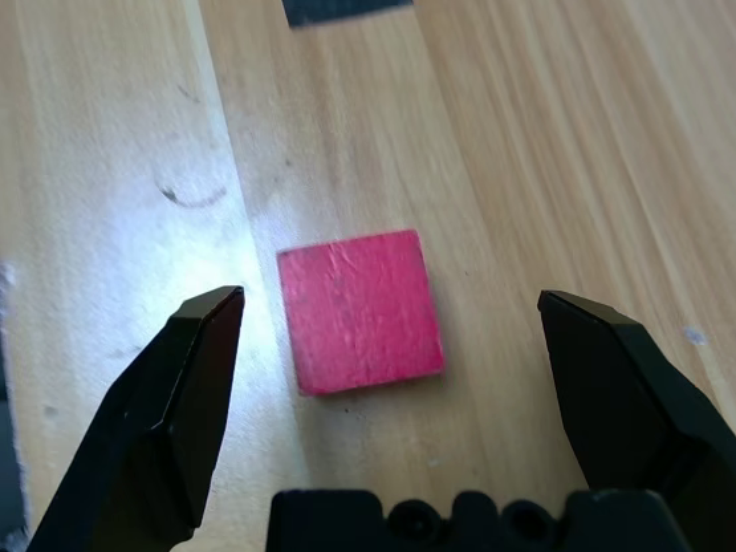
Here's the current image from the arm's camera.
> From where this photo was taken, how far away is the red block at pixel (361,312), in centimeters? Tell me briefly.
Along the camera's viewing axis, the red block at pixel (361,312) is 14.1cm out.
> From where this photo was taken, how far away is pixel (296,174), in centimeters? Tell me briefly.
Along the camera's viewing axis, pixel (296,174) is 18.5cm out.
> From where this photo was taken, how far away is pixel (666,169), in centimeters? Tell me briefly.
Along the camera's viewing axis, pixel (666,169) is 18.9cm out.
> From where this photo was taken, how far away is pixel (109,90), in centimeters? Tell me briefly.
Along the camera's viewing axis, pixel (109,90) is 18.9cm out.
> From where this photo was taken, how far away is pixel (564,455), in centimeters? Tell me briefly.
Along the camera's viewing axis, pixel (564,455) is 16.6cm out.
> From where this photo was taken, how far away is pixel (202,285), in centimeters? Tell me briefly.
Along the camera's viewing axis, pixel (202,285) is 17.5cm out.
